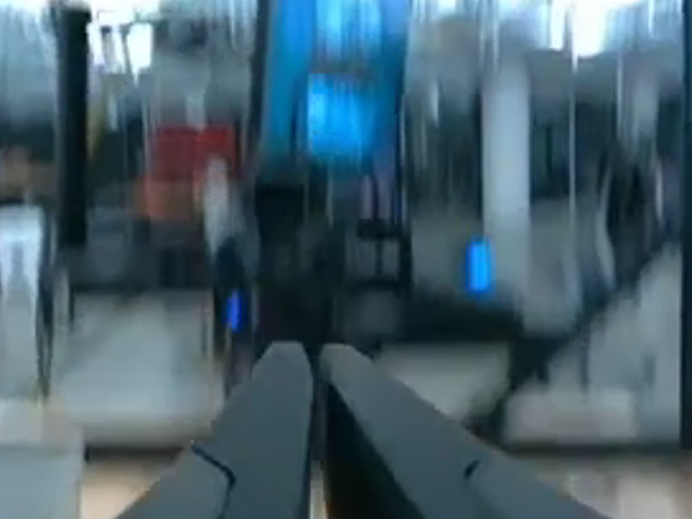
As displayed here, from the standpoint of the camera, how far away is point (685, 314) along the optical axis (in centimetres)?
78.5

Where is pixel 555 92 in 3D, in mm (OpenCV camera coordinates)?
(952, -771, 3927)

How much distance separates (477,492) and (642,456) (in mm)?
790

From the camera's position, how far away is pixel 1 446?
0.591m

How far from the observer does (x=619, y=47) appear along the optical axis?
3.888m

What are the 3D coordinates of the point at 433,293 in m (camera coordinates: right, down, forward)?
(0.117, 0.047, 1.167)

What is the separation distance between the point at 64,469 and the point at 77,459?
0.026 m

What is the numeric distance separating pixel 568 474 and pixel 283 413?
736 millimetres

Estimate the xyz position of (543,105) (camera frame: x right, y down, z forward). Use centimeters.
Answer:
(89.6, -71.5, 393.5)

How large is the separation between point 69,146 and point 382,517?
47.12 inches

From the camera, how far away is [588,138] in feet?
13.001

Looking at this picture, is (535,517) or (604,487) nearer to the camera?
(535,517)

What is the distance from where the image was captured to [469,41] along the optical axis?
3.871m

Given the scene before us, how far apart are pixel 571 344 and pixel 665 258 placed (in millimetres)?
118

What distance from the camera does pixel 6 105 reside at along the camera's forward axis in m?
3.705

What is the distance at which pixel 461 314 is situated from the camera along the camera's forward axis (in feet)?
3.772

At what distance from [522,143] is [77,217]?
3.052 m

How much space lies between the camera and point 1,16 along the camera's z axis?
3.580m

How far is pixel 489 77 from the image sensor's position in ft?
12.803
